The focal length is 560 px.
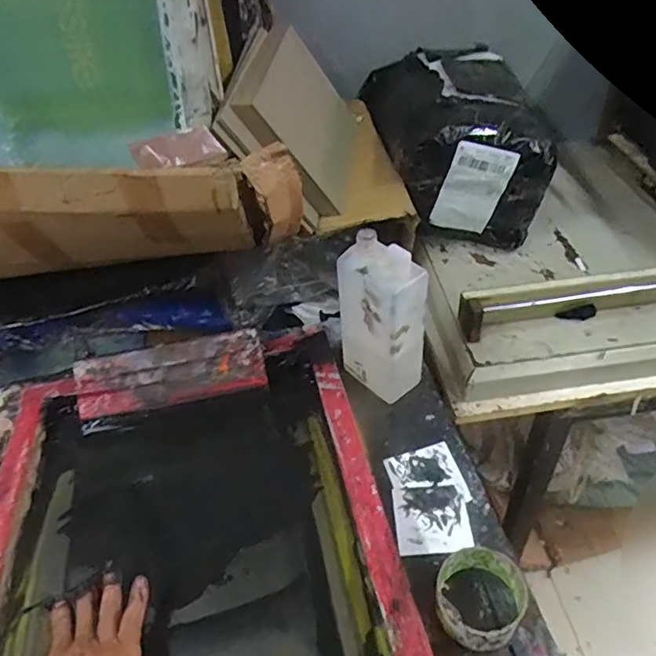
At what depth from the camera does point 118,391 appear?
2.331 ft

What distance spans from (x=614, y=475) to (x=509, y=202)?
0.76 metres

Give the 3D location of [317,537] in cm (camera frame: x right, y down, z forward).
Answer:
(-1.1, 21.5, 56.8)

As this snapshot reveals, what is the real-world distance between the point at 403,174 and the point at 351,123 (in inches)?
9.30

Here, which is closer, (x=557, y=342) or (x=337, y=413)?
(x=337, y=413)

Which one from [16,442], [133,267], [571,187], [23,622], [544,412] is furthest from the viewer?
[571,187]

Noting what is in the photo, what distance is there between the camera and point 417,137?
2.823ft

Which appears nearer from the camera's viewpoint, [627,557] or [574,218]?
[574,218]

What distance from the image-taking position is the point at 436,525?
1.971 feet

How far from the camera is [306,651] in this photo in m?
0.48

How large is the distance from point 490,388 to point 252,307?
0.43m

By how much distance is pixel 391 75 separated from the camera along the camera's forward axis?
1.11m

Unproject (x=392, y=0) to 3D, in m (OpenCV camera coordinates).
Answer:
(0.126, -0.637, 1.111)

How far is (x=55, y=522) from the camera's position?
60.8cm

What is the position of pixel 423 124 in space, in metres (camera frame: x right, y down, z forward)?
(0.145, -0.308, 0.859)

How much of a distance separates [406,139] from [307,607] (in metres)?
0.69

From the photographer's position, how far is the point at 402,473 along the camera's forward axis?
2.136 feet

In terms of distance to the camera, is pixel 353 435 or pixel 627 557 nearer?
pixel 353 435

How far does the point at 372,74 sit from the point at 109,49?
1.884ft

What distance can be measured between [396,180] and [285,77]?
0.23 m

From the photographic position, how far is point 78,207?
0.67 m

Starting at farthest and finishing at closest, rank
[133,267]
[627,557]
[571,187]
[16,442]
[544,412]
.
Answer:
[627,557], [571,187], [133,267], [544,412], [16,442]

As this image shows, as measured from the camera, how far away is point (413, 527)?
60.2 cm
